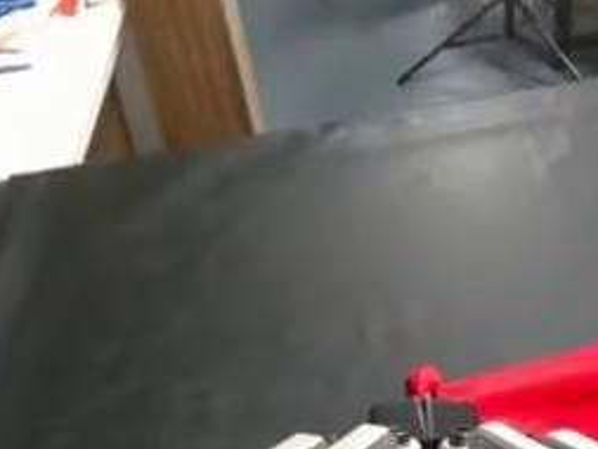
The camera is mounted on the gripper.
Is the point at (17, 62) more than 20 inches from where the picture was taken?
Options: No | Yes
Yes
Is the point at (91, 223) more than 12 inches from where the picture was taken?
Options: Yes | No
Yes
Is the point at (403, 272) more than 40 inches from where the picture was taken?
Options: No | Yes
No
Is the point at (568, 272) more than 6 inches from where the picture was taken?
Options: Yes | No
Yes
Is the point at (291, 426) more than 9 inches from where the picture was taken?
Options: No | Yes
Yes
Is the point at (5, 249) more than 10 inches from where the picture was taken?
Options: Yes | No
Yes
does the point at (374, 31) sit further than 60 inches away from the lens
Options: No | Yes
Yes
